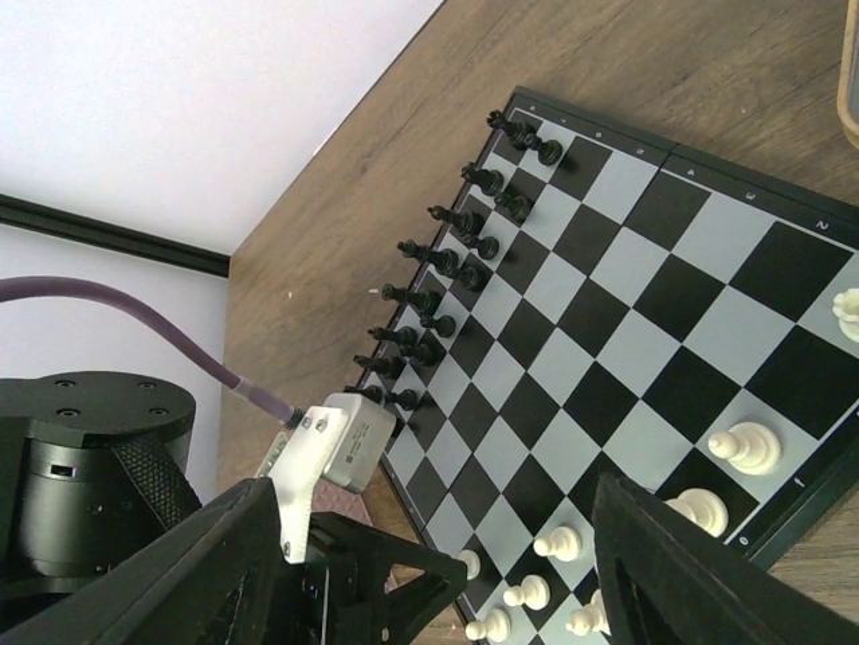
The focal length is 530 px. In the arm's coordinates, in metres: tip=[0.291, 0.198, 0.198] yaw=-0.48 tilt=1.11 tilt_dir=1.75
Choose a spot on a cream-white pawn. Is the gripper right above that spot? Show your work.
Cream-white pawn: at (699, 504)
Going straight down, the gripper lands at: (782, 513)
Gap right in the picture ~ -0.025 m
Gap up in the picture ~ 0.004 m
Picture right, in the arm's axes = (cos(yaw), sin(yaw)) = (cos(-0.48), sin(-0.48)) = (0.887, -0.462)
Picture up, in the arm's axes = (-sin(yaw), cos(yaw)) = (0.462, 0.887)
Move = gap right * picture right + gap up * picture up = -0.025 * (0.887, -0.462) + 0.004 * (0.462, 0.887) = (-0.020, 0.015) m
Target = tip + move = (0.291, 0.198) + (-0.020, 0.015) = (0.271, 0.213) m
Length of the move = sqrt((-0.020)**2 + 0.015**2) = 0.025 m
Lined up (within 0.02 m)? 0.025 >= 0.02, so no
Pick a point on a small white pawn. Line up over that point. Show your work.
Small white pawn: at (532, 594)
Going straight down, the gripper lands at: (782, 513)
Gap right in the picture ~ -0.117 m
Gap up in the picture ~ -0.038 m
Picture right, in the arm's axes = (cos(yaw), sin(yaw)) = (cos(-0.48), sin(-0.48)) = (0.887, -0.462)
Picture up, in the arm's axes = (-sin(yaw), cos(yaw)) = (0.462, 0.887)
Move = gap right * picture right + gap up * picture up = -0.117 * (0.887, -0.462) + (-0.038) * (0.462, 0.887) = (-0.121, 0.020) m
Target = tip + move = (0.291, 0.198) + (-0.121, 0.020) = (0.170, 0.218) m
Length of the move = sqrt((-0.121)**2 + 0.020**2) = 0.123 m
Lined up already (within 0.02 m)? 0.123 >= 0.02, so no
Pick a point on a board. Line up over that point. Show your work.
Board: at (651, 315)
Going straight down, the gripper lands at: (782, 513)
Gap right in the picture ~ -0.038 m
Gap up in the picture ~ 0.090 m
Picture right, in the arm's axes = (cos(yaw), sin(yaw)) = (cos(-0.48), sin(-0.48)) = (0.887, -0.462)
Picture up, in the arm's axes = (-sin(yaw), cos(yaw)) = (0.462, 0.887)
Move = gap right * picture right + gap up * picture up = -0.038 * (0.887, -0.462) + 0.090 * (0.462, 0.887) = (0.008, 0.097) m
Target = tip + move = (0.291, 0.198) + (0.008, 0.097) = (0.299, 0.295) m
Length of the move = sqrt(0.008**2 + 0.097**2) = 0.097 m
Lined up already (within 0.02 m)? 0.097 >= 0.02, so no
